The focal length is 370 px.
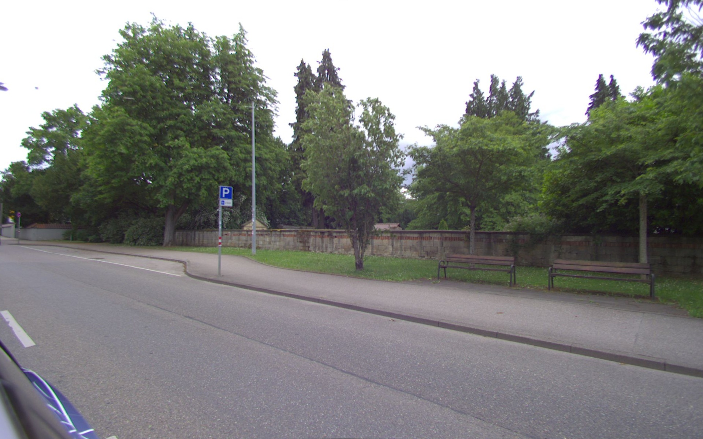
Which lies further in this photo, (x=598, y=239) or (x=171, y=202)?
(x=171, y=202)

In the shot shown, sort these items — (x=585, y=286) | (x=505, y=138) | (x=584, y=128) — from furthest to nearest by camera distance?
(x=505, y=138) > (x=584, y=128) > (x=585, y=286)

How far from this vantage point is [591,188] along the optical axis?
11999 mm

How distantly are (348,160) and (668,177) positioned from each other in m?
9.17

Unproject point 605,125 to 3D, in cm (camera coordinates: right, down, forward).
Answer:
(796, -277, 1121)

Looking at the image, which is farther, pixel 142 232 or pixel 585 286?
pixel 142 232

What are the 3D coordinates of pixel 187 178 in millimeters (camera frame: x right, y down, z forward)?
(-10692, -2604, 24638)

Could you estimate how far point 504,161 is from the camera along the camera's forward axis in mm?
13878

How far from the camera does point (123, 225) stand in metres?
35.2

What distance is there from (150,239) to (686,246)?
33.8 meters

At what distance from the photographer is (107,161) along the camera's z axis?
2399cm

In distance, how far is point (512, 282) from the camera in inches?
415

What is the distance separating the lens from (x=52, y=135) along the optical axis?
4026 cm

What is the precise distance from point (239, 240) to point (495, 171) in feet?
60.3

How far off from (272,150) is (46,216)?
36682mm

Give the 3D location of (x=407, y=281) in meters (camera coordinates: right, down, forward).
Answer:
(1.82, 1.82, 10.83)

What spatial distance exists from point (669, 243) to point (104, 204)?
39.1 m

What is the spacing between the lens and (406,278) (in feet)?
36.9

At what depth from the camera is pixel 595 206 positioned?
12.2 metres

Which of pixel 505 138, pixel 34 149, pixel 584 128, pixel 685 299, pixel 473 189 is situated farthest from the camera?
pixel 34 149

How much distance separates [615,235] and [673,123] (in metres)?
4.48

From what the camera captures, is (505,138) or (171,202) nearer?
(505,138)

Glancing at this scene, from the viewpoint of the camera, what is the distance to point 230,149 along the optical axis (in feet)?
89.9
